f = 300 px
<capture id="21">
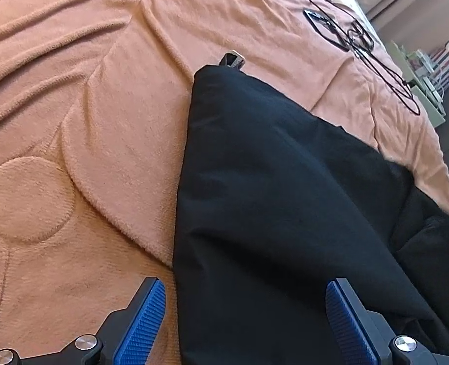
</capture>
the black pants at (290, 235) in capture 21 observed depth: 16.7 cm.
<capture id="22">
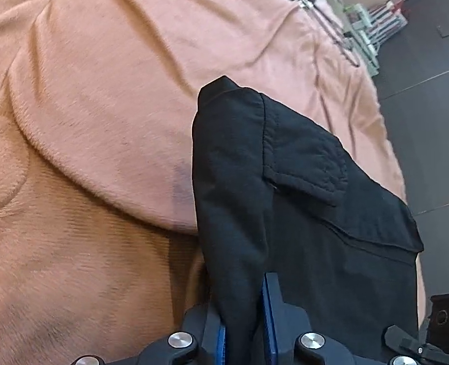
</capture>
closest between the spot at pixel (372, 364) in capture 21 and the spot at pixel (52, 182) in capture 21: The spot at pixel (372, 364) in capture 21.
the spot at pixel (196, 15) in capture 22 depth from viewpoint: 25.4 cm.
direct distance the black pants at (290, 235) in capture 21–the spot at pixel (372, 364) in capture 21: 10.6 cm.
